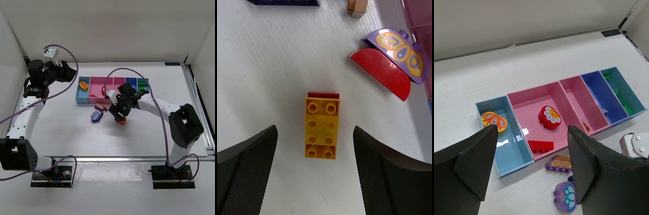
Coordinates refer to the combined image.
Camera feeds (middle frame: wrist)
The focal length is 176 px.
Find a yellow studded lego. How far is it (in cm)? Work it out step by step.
Location: (321, 135)
Opposite edges: (319, 158), (323, 93)
Size in pixels = √((323 - 319)² + (158 - 93)²) = 65 px
True size ≈ 6.5 cm
Distance from the camera = focal length × true size / size in pixels = 176 × 6.5 / 65 = 17.6 cm
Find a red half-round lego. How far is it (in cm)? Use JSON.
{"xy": [382, 74], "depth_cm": 15.2}
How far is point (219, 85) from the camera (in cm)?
19.8
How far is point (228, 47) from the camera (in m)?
0.18
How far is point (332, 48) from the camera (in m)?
0.18
